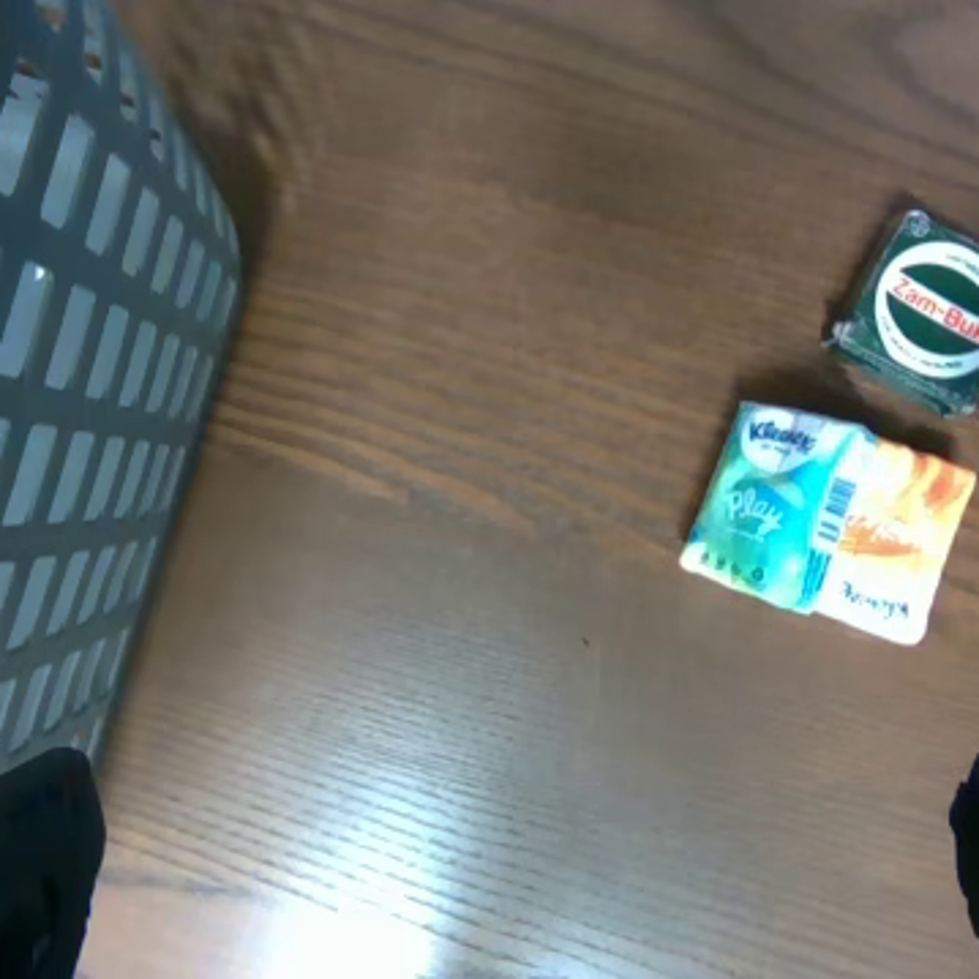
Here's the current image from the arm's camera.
Q1. The dark green round-labelled Zam-Buk tin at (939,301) left of the gripper?
1: No
2: Yes
A1. 1

Q2. The gripper needs to line up with the mint wipes pack; what side-to-side move does that take?
1: 9.6 cm left
2: 9.6 cm right
A2. 2

